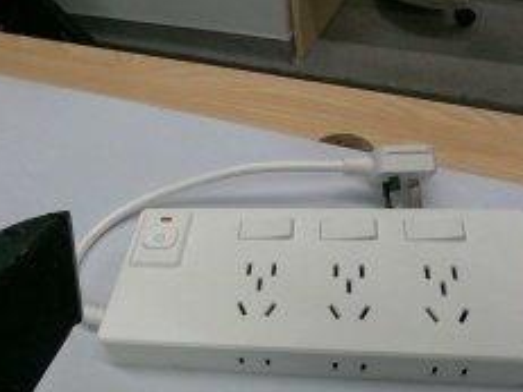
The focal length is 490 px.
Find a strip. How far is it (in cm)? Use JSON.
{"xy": [338, 291], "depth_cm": 23.7}
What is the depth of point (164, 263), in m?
0.260
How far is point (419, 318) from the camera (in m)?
0.222
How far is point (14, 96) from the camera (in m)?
0.451
